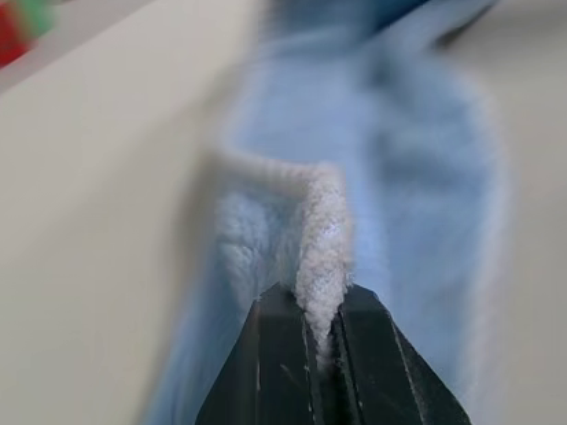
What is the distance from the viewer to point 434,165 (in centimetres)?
17.7

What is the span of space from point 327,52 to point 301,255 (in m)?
0.167

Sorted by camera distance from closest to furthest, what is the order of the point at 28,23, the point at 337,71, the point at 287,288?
the point at 287,288
the point at 337,71
the point at 28,23

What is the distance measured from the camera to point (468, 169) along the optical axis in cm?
17.4

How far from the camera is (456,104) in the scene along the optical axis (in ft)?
0.679

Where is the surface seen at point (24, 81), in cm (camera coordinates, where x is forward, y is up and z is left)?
(39.0, 9.6, 19.1)

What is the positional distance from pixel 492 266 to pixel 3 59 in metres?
0.418

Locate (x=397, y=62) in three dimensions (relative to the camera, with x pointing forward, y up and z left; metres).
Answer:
(0.230, 0.062, -0.047)

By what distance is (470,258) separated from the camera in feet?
0.468

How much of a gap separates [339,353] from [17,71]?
421 millimetres

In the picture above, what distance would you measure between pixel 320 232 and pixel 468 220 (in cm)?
8.1

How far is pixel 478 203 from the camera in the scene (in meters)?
0.161

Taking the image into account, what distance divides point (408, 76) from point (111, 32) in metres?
0.297

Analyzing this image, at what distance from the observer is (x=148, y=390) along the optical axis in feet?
0.492

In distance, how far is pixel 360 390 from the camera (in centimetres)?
6.4

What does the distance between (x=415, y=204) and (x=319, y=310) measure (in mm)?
94

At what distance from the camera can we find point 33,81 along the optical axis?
0.386 meters

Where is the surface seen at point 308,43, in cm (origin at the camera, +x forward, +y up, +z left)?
(24.4, 7.5, -1.0)

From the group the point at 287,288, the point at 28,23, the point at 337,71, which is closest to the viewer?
the point at 287,288

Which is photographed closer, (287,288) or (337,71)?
(287,288)

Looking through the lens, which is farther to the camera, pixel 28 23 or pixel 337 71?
pixel 28 23

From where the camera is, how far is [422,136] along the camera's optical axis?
191 mm
